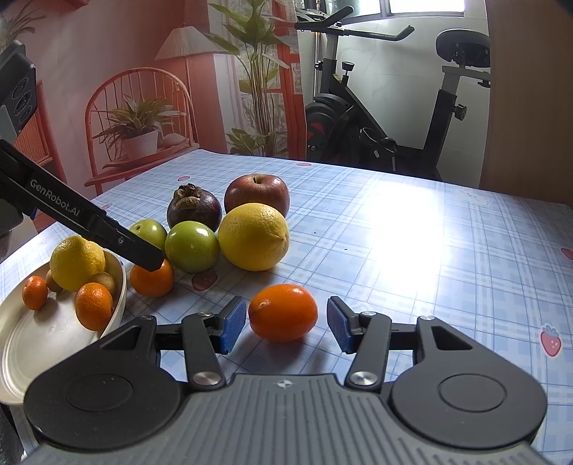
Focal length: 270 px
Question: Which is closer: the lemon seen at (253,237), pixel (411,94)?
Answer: It's the lemon seen at (253,237).

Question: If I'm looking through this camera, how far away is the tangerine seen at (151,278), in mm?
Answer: Somewhere near 195 millimeters.

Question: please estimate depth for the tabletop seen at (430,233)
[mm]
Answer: Its depth is about 249 millimeters.

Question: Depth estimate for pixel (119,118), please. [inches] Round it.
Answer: The camera is 29 inches from pixel (119,118).

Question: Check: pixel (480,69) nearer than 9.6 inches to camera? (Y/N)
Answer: N

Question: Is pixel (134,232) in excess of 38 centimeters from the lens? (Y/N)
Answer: N

